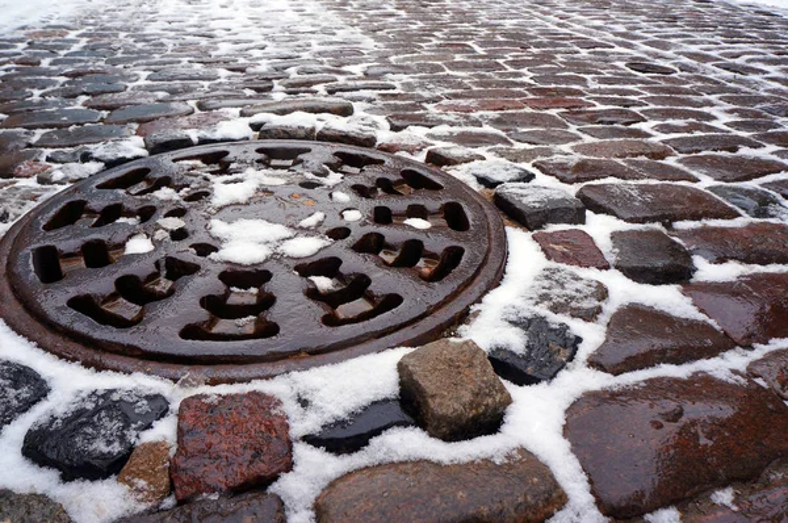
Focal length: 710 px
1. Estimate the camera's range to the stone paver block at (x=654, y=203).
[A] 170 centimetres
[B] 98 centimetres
[B]
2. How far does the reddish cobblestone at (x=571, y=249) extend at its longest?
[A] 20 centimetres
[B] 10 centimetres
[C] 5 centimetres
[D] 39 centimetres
[B]
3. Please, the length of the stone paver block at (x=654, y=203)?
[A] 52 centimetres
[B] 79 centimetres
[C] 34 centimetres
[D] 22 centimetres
[D]
